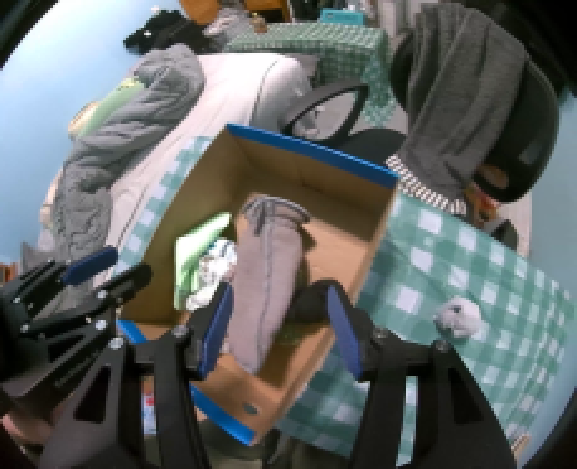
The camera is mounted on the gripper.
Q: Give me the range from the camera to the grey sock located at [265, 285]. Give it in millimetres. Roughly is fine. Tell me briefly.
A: 226 mm or so.
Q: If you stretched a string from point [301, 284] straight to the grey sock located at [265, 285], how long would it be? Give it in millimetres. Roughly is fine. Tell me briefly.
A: Approximately 66 mm.
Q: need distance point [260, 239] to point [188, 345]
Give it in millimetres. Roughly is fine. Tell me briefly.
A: Around 186 mm, point to point.
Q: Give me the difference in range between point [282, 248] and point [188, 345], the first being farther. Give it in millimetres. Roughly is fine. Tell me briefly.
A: Roughly 170 mm.
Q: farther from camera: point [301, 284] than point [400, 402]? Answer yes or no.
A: yes
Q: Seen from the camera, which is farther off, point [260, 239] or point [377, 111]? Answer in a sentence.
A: Point [377, 111] is the farther one.
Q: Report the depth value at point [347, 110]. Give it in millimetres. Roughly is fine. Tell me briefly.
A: Maybe 1203 mm.
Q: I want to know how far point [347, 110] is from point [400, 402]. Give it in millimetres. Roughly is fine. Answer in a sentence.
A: That's roughly 1475 mm.
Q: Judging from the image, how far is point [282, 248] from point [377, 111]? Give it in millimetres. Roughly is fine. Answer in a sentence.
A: My estimate is 1328 mm.
